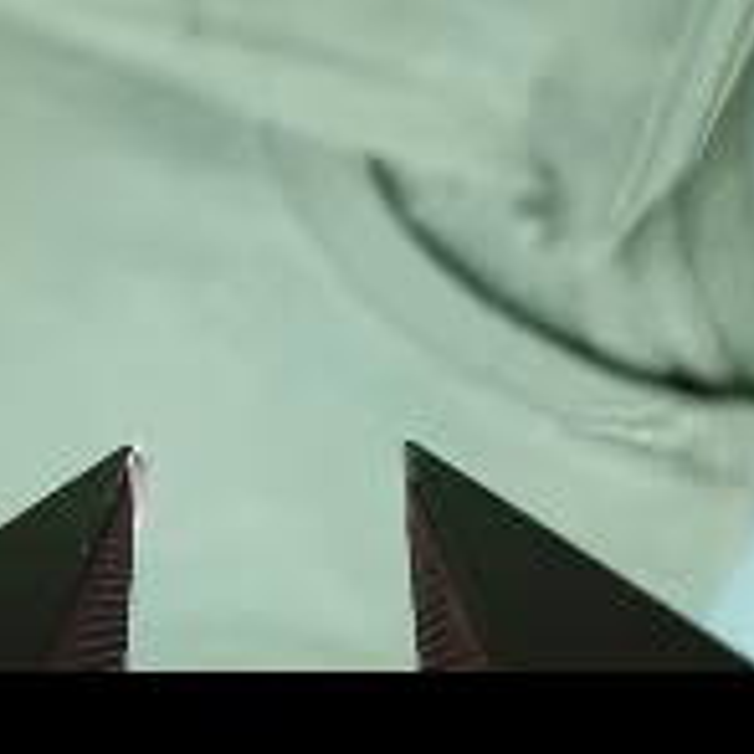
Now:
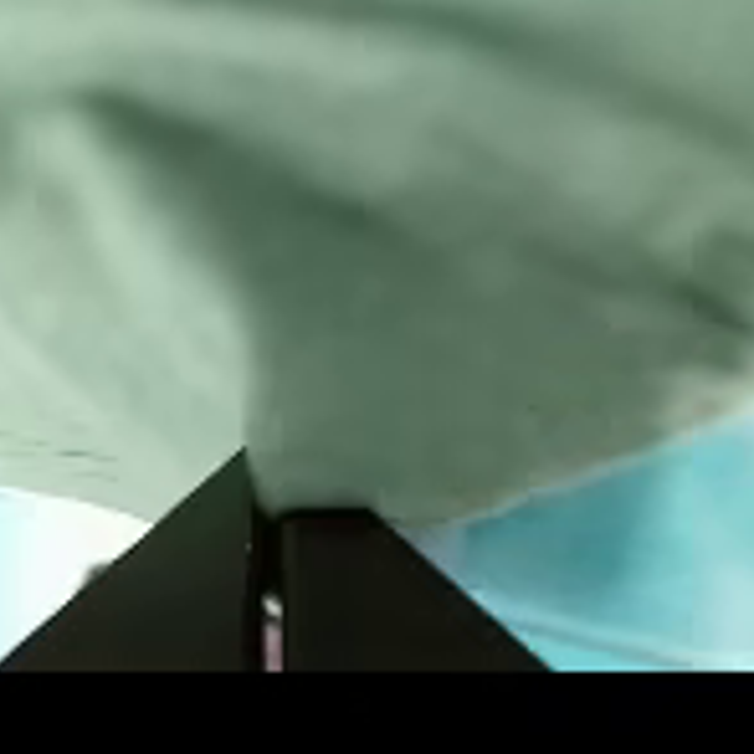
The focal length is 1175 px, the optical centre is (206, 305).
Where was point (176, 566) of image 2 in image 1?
on the gripper
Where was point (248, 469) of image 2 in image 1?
on the gripper
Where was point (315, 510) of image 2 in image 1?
on the gripper
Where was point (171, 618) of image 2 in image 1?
on the gripper
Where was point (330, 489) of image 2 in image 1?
on the gripper
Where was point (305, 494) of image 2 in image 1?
on the gripper
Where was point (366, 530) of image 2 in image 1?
on the gripper
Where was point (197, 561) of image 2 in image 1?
on the gripper
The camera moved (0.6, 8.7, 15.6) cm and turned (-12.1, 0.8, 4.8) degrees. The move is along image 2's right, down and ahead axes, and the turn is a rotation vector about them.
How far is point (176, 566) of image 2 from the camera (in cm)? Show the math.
Same point in image 1: it moves with the camera, so can't triangulate
Estimated depth ≈ 12.5 cm
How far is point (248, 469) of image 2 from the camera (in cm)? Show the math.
Same point in image 1: it moves with the camera, so can't triangulate
Estimated depth ≈ 15.8 cm
